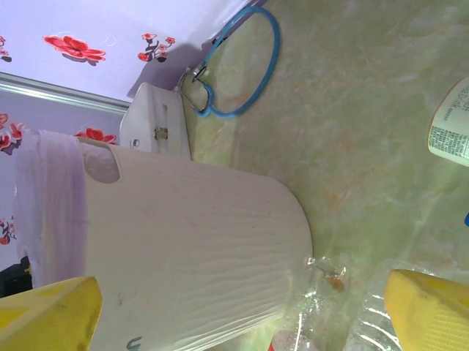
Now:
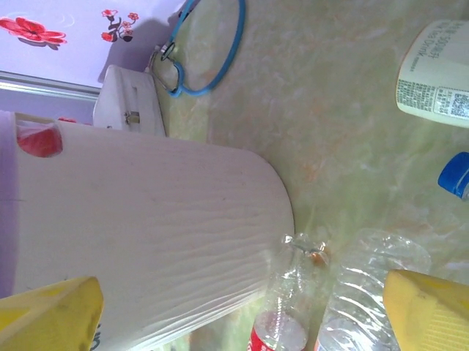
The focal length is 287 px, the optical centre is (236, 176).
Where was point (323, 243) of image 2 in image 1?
[344, 269]
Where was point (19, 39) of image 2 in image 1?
[63, 54]
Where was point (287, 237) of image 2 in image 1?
[310, 258]
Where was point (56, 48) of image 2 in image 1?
[95, 64]
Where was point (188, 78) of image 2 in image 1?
[217, 100]
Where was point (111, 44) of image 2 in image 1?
[146, 63]
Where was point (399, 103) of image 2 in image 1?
[430, 146]
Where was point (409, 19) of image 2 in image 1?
[439, 69]
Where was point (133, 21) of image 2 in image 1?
[169, 44]
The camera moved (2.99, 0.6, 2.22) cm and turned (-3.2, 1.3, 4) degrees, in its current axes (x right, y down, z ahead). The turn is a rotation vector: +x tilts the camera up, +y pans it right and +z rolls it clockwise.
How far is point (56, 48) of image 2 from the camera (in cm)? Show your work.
Match in image 1: (95, 64)
Lens distortion: small
Corrected for the turn = (95, 64) rotated by (3.2, -1.3, -4) degrees = (75, 54)
Disparity in x = 75 − 56 = 19 px
Pixels from centre = 75 − 236 = -161 px
Depth = (focal length × move right − pixels from centre × move ahead) / disparity = (287 × 2.99 − (-161) × 2.22) / 19 = (858.13 − (-357.42)) / 19 = 1215.55 / 19 = 64.0 cm
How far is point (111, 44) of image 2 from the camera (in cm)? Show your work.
Match in image 1: (146, 63)
Lens distortion: small
Corrected for the turn = (146, 63) rotated by (3.2, -1.3, -4) degrees = (128, 50)
Disparity in x = 128 − 111 = 17 px
Pixels from centre = 128 − 236 = -108 px
Depth = (focal length × move right − pixels from centre × move ahead) / disparity = (287 × 2.99 − (-108) × 2.22) / 17 = (858.13 − (-239.76)) / 17 = 1097.89 / 17 = 64.6 cm
